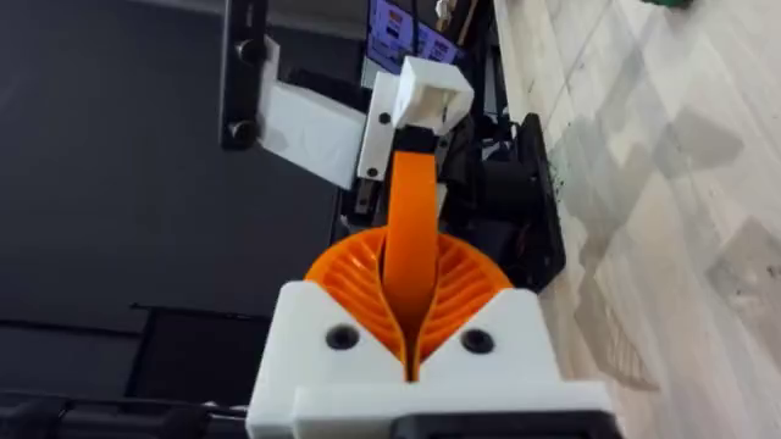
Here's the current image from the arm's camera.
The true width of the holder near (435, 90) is 4.5cm.
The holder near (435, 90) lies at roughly 25.3cm from the camera.
